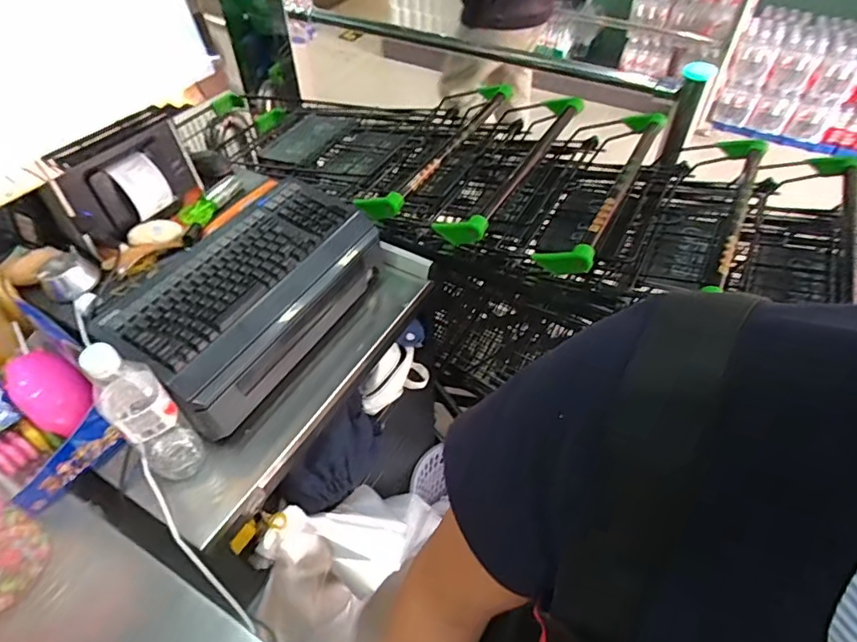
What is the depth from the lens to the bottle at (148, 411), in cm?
62.0
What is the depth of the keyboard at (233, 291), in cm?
77.8
